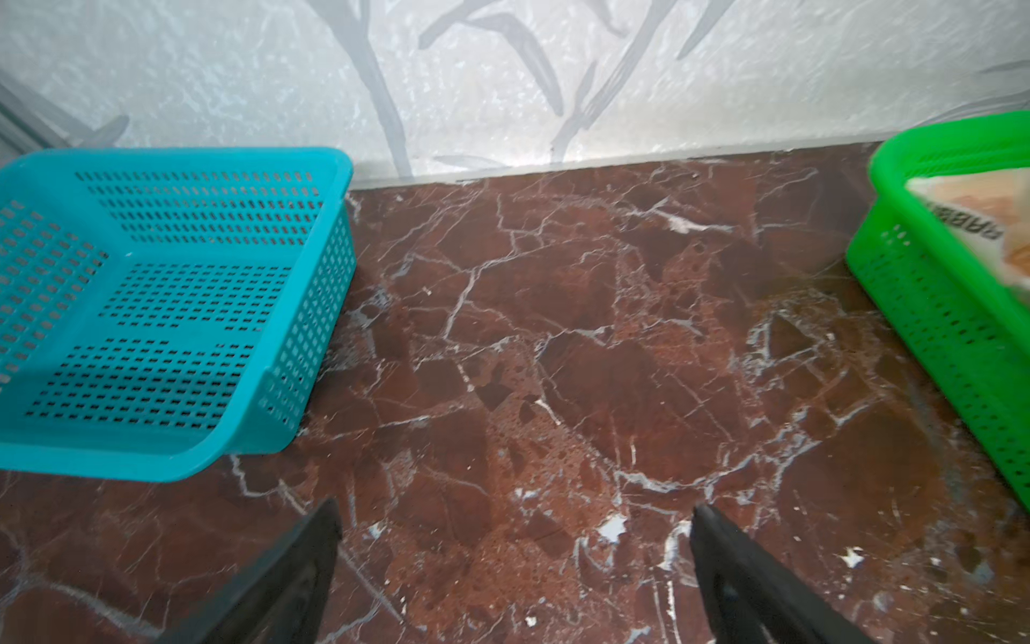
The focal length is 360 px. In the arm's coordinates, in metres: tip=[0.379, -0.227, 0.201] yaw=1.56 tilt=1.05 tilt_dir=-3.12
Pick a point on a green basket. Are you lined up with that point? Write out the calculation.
Green basket: pixel (939, 278)
Going straight down, the gripper lands at: (524, 558)
Offset right in the image ≈ 0.306 m
Offset up in the image ≈ 0.155 m
Image right, in the arm's axes = (cos(yaw), sin(yaw)) = (cos(1.56), sin(1.56)) = (0.011, 1.000)
Image up, in the arm's axes = (-sin(yaw), cos(yaw)) = (-1.000, 0.011)
Move = offset right × image right + offset up × image up = 0.306 × (0.011, 1.000) + 0.155 × (-1.000, 0.011) = (-0.152, 0.308) m
New position = tip + move = (0.379, -0.227) + (-0.152, 0.308) = (0.227, 0.081) m
Distance to move = √((-0.152)² + 0.308²) = 0.343 m
Lined up (within 0.02 m)? 0.343 ≥ 0.02, so no
